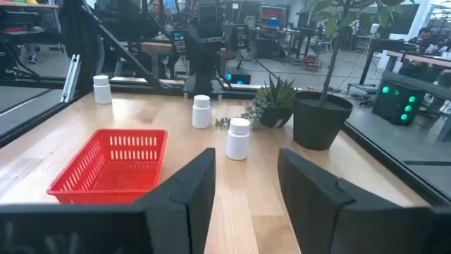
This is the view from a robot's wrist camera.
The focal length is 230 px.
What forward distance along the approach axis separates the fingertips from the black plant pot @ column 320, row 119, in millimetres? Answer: 326 millimetres.
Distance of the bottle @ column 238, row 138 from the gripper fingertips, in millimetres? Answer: 297 millimetres.
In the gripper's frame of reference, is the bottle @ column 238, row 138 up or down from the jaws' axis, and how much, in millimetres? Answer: 105 millimetres down.
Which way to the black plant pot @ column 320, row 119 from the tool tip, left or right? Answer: Right.
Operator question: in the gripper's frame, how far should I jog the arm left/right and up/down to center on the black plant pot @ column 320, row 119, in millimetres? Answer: 177 millimetres right; 85 millimetres down.
